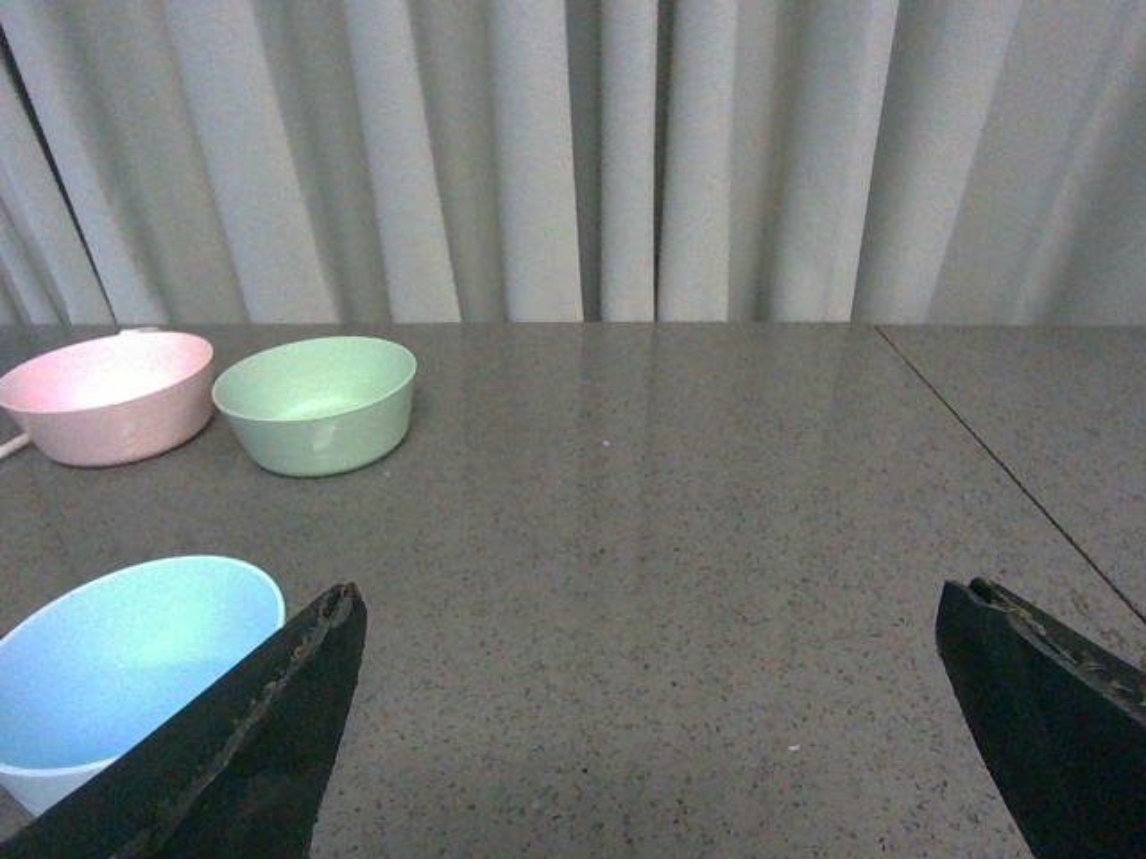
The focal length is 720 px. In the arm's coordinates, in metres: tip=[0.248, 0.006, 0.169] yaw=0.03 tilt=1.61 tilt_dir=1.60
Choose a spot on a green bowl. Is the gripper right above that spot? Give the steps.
Green bowl: at (296, 425)
Going straight down, the gripper lands: below the picture
Gap right in the picture ≈ -0.161 m
Gap up in the picture ≈ 0.264 m
Picture right, in the arm's axes = (cos(yaw), sin(yaw)) = (cos(0.03), sin(0.03)) = (1.000, 0.030)
Picture up, in the arm's axes = (-sin(yaw), cos(yaw)) = (-0.030, 1.000)
Move = gap right * picture right + gap up * picture up = -0.161 * (1.000, 0.030) + 0.264 * (-0.030, 1.000) = (-0.169, 0.259) m
Target = tip + move = (0.248, 0.006) + (-0.169, 0.259) = (0.079, 0.265) m
Distance to move = sqrt((-0.169)^2 + 0.259^2) = 0.309 m
Lined up (within 0.02 m)? 0.309 >= 0.02, so no
